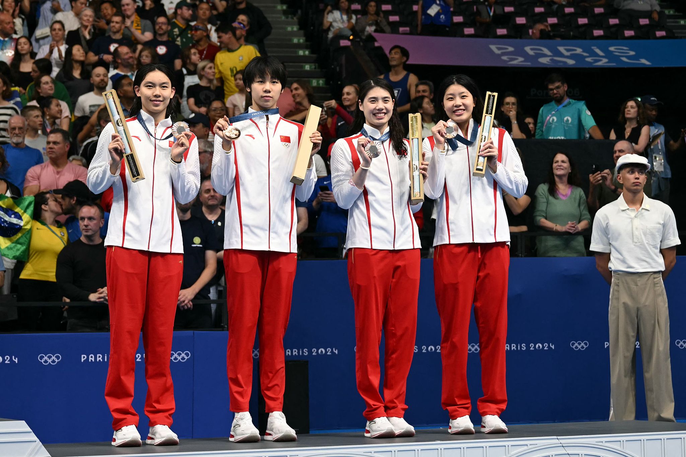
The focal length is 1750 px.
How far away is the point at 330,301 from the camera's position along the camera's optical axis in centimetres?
1361

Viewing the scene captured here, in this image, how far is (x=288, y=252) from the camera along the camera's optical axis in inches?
369

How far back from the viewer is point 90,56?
18766 mm

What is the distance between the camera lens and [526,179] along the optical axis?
1013 centimetres

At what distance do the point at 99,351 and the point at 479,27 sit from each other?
40.4 ft

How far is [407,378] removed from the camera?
13.8 meters

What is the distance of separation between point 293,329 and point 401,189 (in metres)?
3.86

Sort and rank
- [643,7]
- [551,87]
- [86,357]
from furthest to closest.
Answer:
[643,7]
[551,87]
[86,357]

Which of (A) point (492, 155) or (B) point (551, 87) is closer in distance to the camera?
(A) point (492, 155)

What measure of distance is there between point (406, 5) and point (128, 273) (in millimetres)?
16841

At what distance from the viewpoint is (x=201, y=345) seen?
12539 mm

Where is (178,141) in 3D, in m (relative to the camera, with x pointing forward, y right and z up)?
(8.97, -0.84, 0.44)

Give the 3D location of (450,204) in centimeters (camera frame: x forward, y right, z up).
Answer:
(995, 61, 14)

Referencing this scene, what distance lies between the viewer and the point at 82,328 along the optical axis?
12547 millimetres

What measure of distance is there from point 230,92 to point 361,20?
4.41 m

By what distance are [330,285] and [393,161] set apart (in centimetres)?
386

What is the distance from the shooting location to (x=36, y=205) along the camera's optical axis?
1350cm

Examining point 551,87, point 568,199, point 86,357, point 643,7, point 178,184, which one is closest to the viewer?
point 178,184

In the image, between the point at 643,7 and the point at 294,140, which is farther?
the point at 643,7

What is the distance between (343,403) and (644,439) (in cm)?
483

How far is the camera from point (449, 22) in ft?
78.6

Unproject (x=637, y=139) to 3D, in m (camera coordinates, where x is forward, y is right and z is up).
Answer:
(15.98, 2.69, 0.81)

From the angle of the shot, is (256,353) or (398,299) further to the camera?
(256,353)
